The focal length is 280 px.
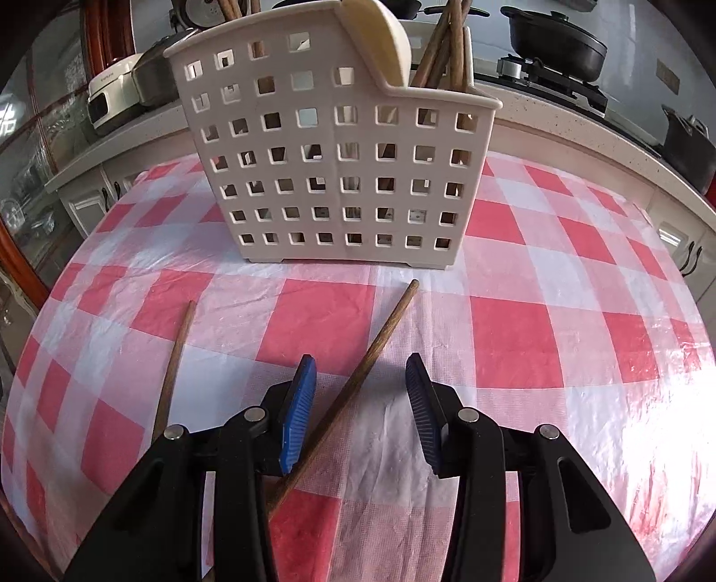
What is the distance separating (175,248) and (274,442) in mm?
204

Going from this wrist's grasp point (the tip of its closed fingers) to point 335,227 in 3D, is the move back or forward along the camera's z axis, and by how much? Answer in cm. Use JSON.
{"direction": "forward", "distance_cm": 2.1}

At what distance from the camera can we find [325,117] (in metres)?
0.100

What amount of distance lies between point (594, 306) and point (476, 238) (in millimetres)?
108

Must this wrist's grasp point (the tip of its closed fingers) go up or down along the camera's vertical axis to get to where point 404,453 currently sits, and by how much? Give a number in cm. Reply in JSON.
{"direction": "down", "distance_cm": 3.2}

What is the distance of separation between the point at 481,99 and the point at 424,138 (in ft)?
0.105

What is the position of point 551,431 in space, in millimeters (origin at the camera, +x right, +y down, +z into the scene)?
(60, 42, 63)

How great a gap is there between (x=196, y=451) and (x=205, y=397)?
0.218ft

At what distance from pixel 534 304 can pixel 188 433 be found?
0.190 meters

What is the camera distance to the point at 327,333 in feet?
0.477

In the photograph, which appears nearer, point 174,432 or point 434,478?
point 174,432

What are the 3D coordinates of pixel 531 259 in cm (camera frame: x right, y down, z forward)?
(12.9, -2.7, 17.7)

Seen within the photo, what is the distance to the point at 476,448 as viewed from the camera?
0.203 ft

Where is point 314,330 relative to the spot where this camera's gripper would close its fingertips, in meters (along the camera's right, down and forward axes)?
(-0.025, -0.018, 0.018)

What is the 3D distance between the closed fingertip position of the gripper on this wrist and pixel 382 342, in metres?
0.020

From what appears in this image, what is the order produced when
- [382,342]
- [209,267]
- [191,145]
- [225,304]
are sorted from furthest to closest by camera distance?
1. [191,145]
2. [209,267]
3. [225,304]
4. [382,342]

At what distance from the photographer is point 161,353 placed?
0.451 feet

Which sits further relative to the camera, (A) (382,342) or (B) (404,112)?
(A) (382,342)

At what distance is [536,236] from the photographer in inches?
7.64

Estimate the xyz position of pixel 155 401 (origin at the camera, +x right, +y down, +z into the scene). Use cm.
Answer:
(-11.7, 6.0, 11.8)

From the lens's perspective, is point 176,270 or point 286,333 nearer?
point 286,333

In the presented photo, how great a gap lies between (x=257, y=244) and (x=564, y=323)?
20.5 cm

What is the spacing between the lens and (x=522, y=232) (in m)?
0.197

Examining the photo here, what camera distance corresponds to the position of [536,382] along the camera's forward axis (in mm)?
121

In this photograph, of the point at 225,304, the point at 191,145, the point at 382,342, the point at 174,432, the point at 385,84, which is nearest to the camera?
the point at 174,432

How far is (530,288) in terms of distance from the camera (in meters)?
0.161

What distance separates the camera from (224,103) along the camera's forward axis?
0.092m
